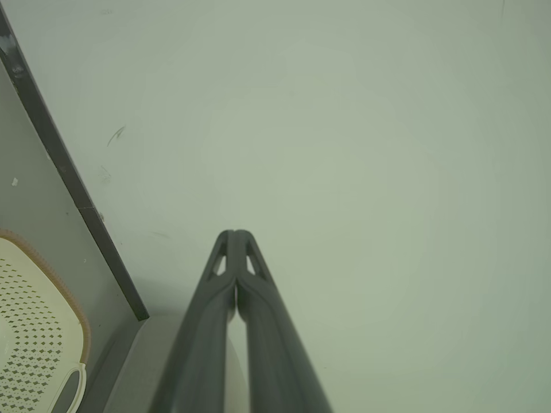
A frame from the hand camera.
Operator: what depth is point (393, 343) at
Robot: ~89.5 centimetres
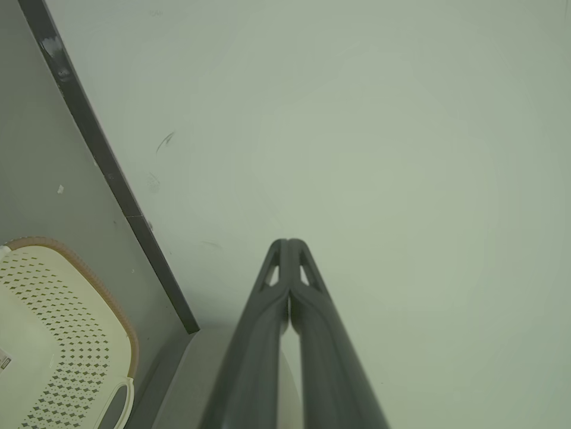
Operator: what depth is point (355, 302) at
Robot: ~77.7 centimetres
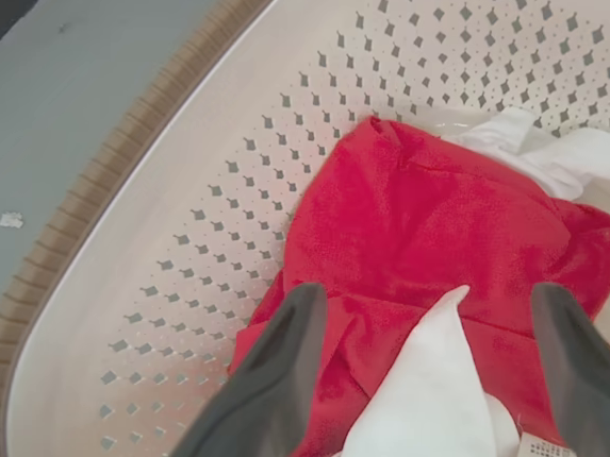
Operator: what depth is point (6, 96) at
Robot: ~47.4 centimetres
